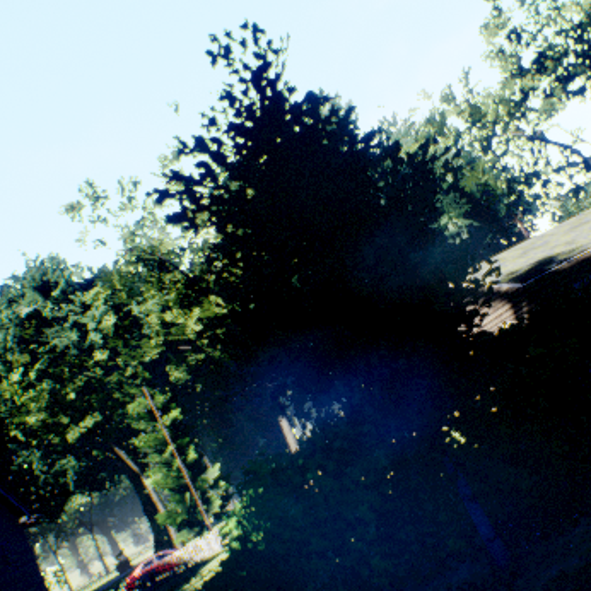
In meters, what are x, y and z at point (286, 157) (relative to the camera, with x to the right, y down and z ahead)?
(-0.10, -2.15, 8.81)

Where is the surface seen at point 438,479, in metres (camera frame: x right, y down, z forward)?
(1.90, 2.45, 6.99)

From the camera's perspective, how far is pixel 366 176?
8.88 metres

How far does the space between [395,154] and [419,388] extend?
4.03 metres

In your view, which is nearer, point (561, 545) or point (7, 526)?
point (561, 545)

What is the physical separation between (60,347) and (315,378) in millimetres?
56080

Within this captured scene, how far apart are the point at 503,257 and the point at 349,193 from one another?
1895 cm

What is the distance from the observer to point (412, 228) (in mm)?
8100

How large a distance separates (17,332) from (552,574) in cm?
6303

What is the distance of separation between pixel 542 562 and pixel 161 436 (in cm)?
5211

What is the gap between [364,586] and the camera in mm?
8554

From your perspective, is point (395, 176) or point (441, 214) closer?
point (395, 176)

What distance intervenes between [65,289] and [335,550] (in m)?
61.7

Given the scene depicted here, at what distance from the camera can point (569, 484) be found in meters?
9.48

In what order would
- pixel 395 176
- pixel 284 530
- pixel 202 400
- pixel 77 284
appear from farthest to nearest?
pixel 202 400, pixel 77 284, pixel 284 530, pixel 395 176

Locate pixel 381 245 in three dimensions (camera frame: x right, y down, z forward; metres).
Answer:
(1.31, -0.76, 8.15)

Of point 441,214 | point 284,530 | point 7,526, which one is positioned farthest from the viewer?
point 441,214

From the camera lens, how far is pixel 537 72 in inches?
1419

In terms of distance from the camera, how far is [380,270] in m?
7.54

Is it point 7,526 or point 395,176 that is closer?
point 395,176

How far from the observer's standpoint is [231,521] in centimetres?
1532

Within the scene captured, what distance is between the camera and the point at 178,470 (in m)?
55.0

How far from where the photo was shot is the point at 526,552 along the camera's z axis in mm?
7750
